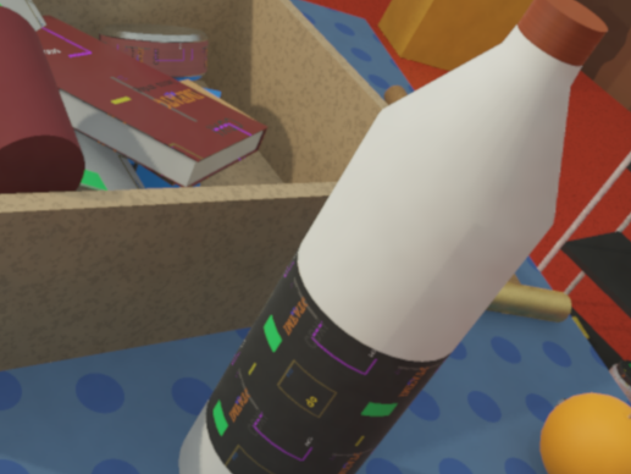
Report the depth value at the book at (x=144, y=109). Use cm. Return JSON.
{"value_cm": 55.6}
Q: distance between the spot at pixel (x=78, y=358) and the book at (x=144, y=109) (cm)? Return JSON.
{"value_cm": 15.9}
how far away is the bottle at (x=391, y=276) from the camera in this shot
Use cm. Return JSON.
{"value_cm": 37.2}
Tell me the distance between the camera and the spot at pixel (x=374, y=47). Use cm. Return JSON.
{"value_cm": 111.2}
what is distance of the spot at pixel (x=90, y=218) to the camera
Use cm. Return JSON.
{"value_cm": 43.7}
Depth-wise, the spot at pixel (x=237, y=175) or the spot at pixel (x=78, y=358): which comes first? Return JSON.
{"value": "spot at pixel (x=78, y=358)"}
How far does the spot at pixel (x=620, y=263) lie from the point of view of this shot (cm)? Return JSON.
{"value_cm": 191.7}
